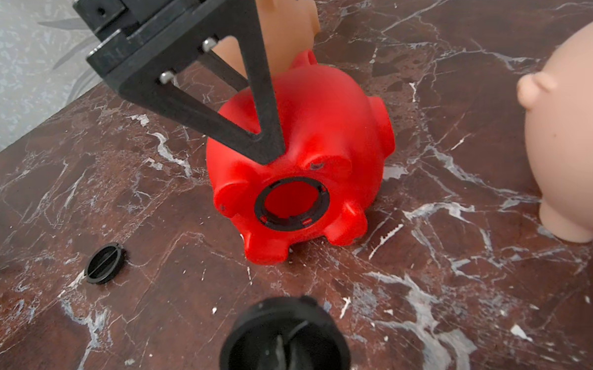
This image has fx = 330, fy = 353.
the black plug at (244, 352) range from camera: 3.7 inches.
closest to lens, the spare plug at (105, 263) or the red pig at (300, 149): The red pig.
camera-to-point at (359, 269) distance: 8.6 inches.
